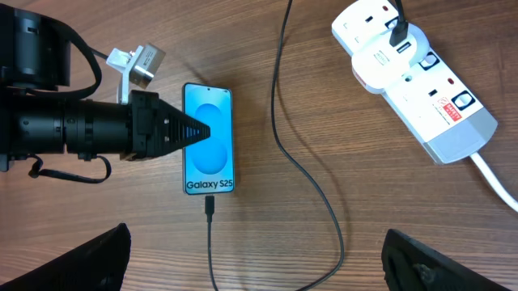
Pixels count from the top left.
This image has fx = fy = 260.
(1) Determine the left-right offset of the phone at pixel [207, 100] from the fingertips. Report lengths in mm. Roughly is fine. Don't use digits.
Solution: left sixty-nine millimetres
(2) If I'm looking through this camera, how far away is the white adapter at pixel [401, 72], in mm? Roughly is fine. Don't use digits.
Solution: two hundred sixty millimetres
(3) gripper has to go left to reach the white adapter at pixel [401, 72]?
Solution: nope
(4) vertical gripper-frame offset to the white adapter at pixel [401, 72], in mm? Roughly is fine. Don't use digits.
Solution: up twenty-nine millimetres
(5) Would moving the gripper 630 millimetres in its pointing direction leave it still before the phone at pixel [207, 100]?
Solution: nope
